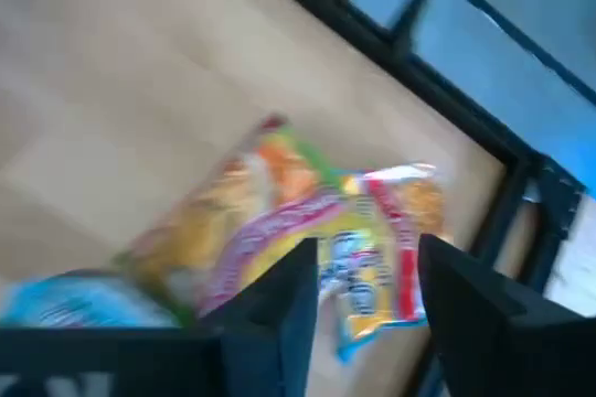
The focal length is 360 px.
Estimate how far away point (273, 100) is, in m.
0.289
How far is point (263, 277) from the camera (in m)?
0.079
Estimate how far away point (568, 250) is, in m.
0.322
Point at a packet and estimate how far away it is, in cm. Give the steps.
Pixel: (394, 193)
Endpoints: (391, 325), (397, 166)
Size in the image = √((397 - 391)² + (325 - 166)²) = 159 px
Physical size ≈ 11.9 cm
Depth = focal length · physical size / size in the image = 360 · 11.9 / 159 = 26.9 cm
